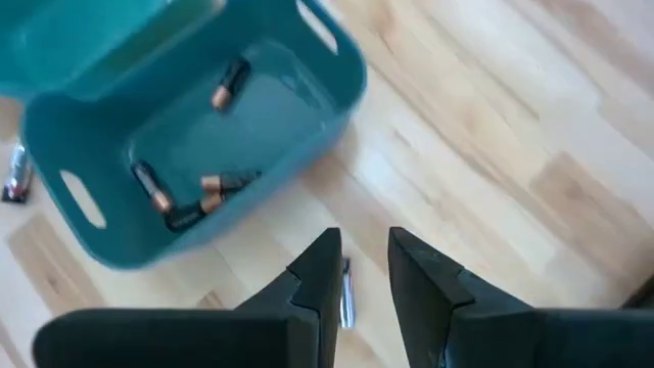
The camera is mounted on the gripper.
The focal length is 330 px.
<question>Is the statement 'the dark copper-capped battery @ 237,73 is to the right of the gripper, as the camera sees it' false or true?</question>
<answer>false</answer>
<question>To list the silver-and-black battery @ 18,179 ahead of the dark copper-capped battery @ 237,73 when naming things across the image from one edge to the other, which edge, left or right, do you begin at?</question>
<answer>left</answer>
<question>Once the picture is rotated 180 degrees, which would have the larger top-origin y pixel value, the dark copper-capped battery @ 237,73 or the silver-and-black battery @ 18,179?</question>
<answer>the dark copper-capped battery</answer>
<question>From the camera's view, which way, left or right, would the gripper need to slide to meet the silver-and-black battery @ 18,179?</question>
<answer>left</answer>
